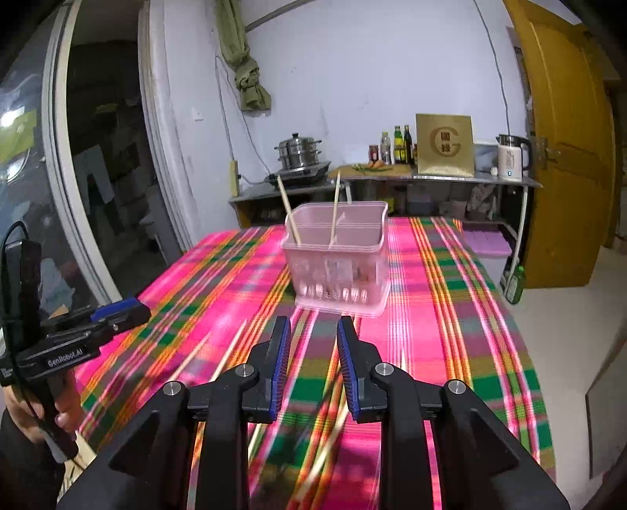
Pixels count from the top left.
[INFO] point (135, 337)/point (215, 128) closer to camera: point (135, 337)
[INFO] point (326, 143) z-depth (centimetres): 152.6
[INFO] depth order point (319, 287) vs point (128, 244) - farther: point (128, 244)
[INFO] depth reading for point (241, 288) (centimetres): 46.5
[INFO] point (312, 391) depth (centimetres): 24.8
